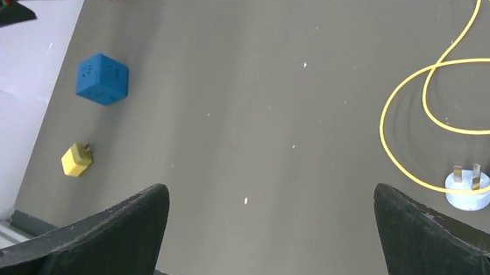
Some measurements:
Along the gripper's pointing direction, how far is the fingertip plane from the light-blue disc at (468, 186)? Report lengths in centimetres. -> approx. 8.1 cm
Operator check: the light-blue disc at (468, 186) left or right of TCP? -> right
